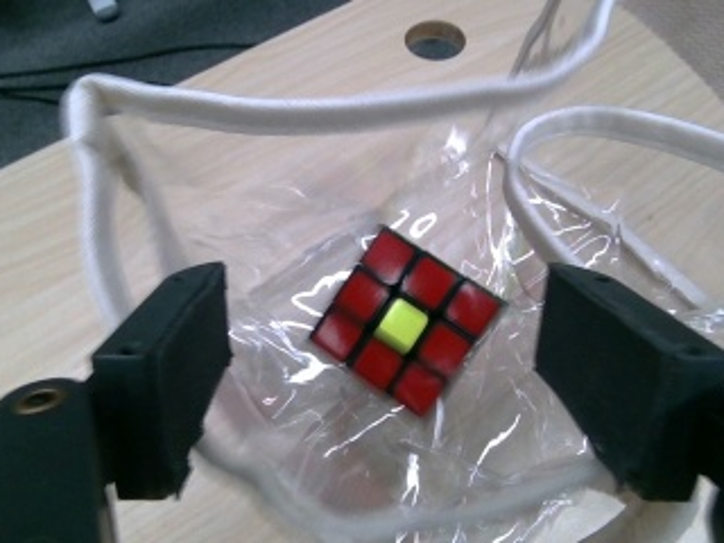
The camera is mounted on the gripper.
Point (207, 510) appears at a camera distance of twenty-four centimetres.
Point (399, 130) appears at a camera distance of thirty-six centimetres.
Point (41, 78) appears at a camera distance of one hundred thirty-one centimetres.
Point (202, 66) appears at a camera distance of one hundred thirty-three centimetres.
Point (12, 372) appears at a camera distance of twenty-eight centimetres.
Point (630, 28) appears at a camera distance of forty-two centimetres.
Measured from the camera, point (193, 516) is twenty-four centimetres away.
